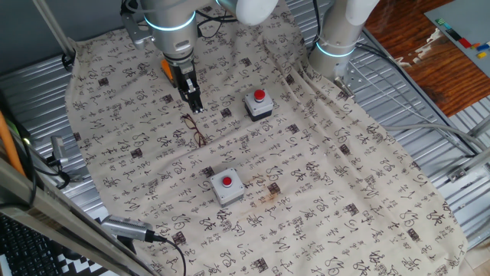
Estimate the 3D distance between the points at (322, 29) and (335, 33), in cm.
4.9
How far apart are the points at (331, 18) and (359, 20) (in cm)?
7.4
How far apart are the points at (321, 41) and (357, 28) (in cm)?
11.7
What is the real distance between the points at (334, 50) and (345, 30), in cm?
8.6
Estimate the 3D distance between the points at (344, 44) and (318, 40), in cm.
8.8
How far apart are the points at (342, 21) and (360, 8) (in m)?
0.06
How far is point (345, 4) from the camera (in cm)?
90.4
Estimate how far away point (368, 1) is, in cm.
89.6
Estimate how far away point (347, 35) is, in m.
1.00
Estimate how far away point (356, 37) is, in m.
1.03
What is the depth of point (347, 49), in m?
1.06
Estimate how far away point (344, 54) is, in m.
1.07
